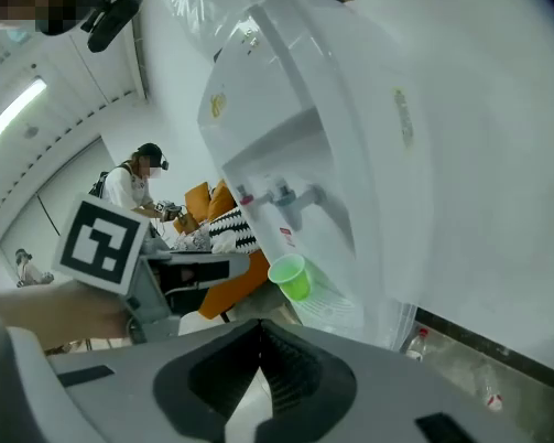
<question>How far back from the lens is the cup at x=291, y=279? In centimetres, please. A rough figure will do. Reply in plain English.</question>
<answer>The cup at x=291, y=279 sits 29 cm from the camera.</answer>
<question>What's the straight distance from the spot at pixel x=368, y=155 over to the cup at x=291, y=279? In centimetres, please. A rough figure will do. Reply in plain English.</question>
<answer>The estimated distance from the cup at x=291, y=279 to the spot at pixel x=368, y=155 is 23 cm.</answer>
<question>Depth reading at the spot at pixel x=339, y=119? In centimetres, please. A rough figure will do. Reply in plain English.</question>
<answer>In this image, the depth of the spot at pixel x=339, y=119 is roughly 10 cm.</answer>
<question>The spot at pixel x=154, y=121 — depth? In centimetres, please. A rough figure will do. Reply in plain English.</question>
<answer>The range from the camera to the spot at pixel x=154, y=121 is 213 cm.</answer>
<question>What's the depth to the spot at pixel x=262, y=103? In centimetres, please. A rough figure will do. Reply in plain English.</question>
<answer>The camera depth at the spot at pixel x=262, y=103 is 14 cm.</answer>
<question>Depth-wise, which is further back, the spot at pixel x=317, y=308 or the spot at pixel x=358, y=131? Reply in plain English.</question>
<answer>Of the spot at pixel x=317, y=308 and the spot at pixel x=358, y=131, the more distant from the viewpoint is the spot at pixel x=317, y=308.</answer>
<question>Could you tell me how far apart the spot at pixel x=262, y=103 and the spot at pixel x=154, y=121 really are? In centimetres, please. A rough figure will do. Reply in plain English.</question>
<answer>Measured point to point, the spot at pixel x=262, y=103 and the spot at pixel x=154, y=121 are 319 cm apart.</answer>
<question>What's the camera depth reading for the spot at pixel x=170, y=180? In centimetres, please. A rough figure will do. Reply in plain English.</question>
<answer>The depth of the spot at pixel x=170, y=180 is 237 cm.</answer>
